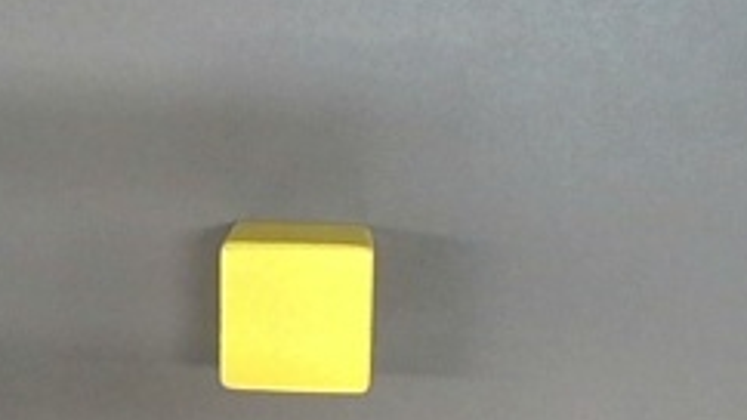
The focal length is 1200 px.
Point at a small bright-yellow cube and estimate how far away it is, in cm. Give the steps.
Pixel: (291, 276)
Opposite edges: (220, 308), (371, 308)
Size in pixels = 371 - 220 = 151 px
True size ≈ 4.9 cm
Depth = focal length × true size / size in pixels = 1200 × 4.9 / 151 = 38.9 cm
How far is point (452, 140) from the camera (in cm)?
42.3
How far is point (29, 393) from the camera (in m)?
0.449
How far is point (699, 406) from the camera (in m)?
0.436
